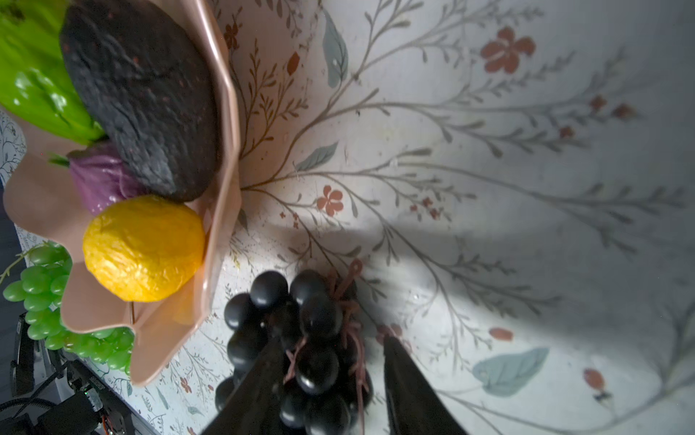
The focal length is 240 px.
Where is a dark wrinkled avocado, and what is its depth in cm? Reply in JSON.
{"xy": [138, 71], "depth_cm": 10.4}
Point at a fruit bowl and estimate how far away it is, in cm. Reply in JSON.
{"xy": [88, 311], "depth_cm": 17.1}
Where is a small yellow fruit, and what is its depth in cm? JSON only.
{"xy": [143, 242], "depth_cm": 11.5}
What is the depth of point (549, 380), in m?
0.099
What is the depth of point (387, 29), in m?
0.102
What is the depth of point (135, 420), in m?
0.362
